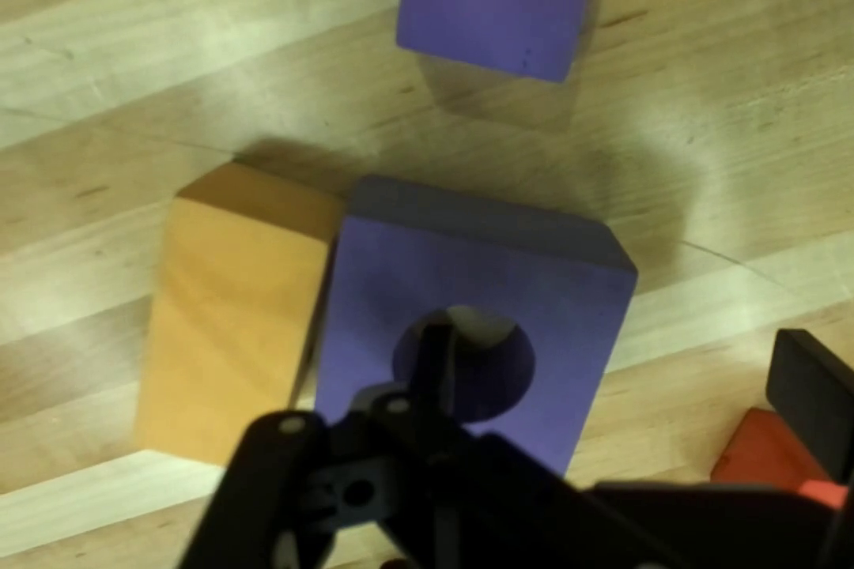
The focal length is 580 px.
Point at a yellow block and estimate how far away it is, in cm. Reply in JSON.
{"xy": [251, 230], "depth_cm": 13.8}
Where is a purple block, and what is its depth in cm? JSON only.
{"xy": [515, 36], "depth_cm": 12.4}
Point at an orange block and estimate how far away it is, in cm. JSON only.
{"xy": [764, 459], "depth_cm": 19.8}
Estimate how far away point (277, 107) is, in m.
0.161
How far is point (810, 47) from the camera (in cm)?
16.3
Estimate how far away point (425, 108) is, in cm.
16.4
